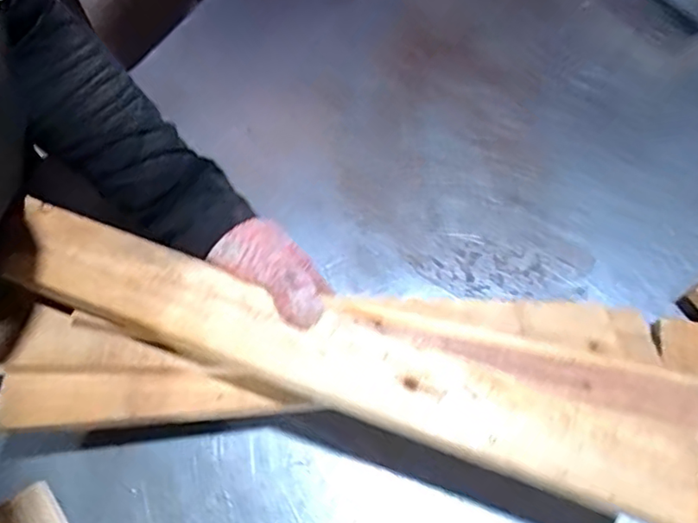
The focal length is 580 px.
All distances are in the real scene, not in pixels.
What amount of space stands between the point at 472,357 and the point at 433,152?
0.233 m

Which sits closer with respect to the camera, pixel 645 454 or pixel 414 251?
pixel 645 454

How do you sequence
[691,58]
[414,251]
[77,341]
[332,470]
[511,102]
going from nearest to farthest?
[77,341]
[332,470]
[414,251]
[511,102]
[691,58]

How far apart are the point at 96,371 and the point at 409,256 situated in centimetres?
27.0

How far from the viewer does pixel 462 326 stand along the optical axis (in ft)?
1.377

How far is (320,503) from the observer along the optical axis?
430 mm

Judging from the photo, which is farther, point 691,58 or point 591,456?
point 691,58

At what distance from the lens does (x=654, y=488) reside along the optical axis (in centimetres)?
34.8

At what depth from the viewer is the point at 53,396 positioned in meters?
0.382

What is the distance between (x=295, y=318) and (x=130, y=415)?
0.127 m

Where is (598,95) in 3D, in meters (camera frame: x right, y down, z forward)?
(0.262, -0.175, 0.605)

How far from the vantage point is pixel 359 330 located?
395 mm

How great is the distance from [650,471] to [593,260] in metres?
0.211

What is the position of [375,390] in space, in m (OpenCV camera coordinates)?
(0.017, 0.083, 0.368)

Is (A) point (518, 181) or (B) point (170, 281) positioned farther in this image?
(A) point (518, 181)

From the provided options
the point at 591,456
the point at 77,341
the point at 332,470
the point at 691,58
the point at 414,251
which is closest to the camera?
the point at 591,456

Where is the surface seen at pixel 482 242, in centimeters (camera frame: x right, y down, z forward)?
(12.1, -1.7, 52.1)

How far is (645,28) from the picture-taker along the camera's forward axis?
66.4 cm

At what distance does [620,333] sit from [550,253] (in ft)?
0.305

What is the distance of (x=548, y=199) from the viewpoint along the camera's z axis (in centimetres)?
54.1

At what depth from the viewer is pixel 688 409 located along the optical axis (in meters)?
0.405

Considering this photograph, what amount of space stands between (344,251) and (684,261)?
0.308 m

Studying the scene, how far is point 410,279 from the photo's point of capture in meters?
0.507
